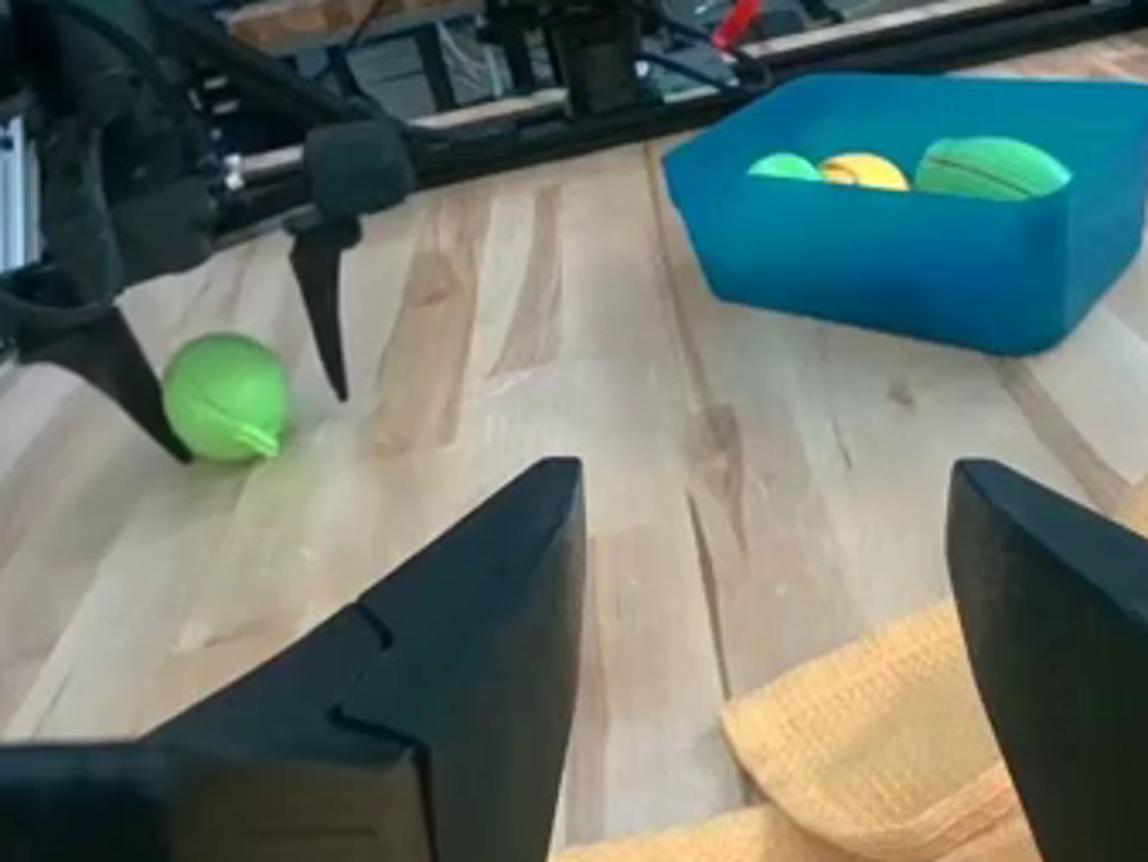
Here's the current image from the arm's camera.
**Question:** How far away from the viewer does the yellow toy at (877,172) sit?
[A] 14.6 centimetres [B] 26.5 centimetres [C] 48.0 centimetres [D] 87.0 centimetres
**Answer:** [C]

